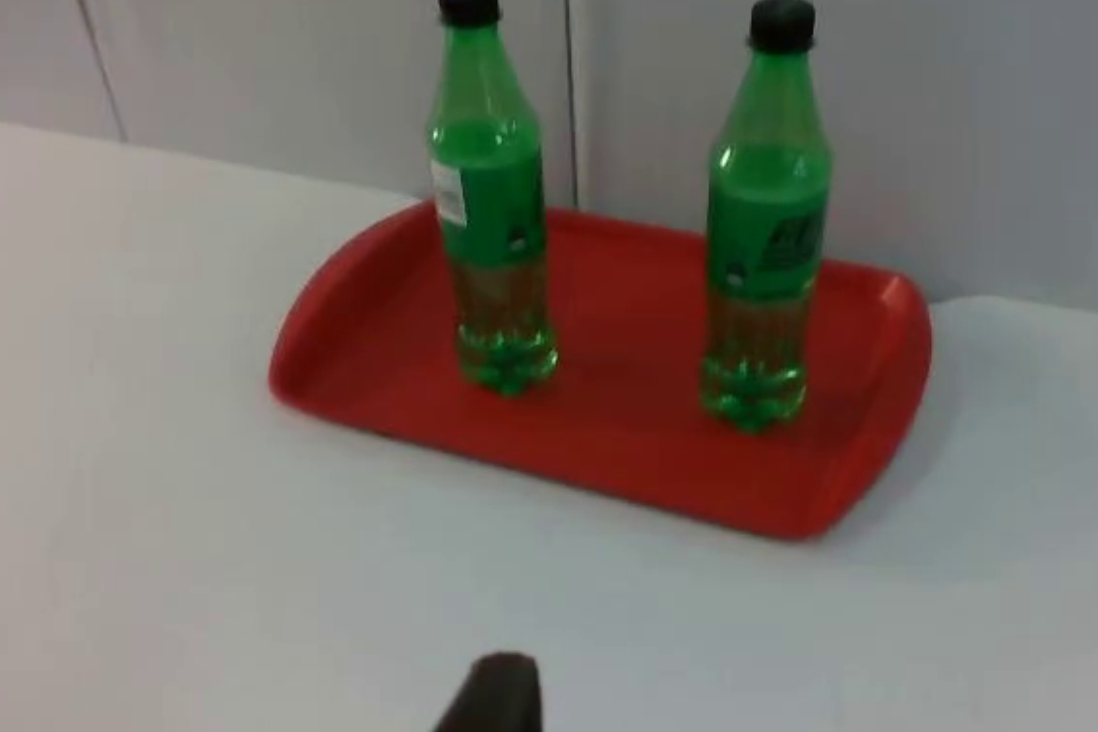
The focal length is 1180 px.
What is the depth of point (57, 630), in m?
0.58
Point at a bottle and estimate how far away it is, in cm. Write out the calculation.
Position in the image: (483, 124)
Endpoints: (434, 189), (542, 180)
Span in the image = sqrt((542 - 434)^2 + (189 - 180)^2) = 108 px
True span ≈ 5.7 cm
Depth = focal length * true span / span in the image = 1180 * 5.7 / 108 = 62.3 cm
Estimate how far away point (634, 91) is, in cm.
77.2
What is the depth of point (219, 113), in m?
0.91
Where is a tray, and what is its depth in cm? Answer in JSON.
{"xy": [616, 425], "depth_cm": 68.7}
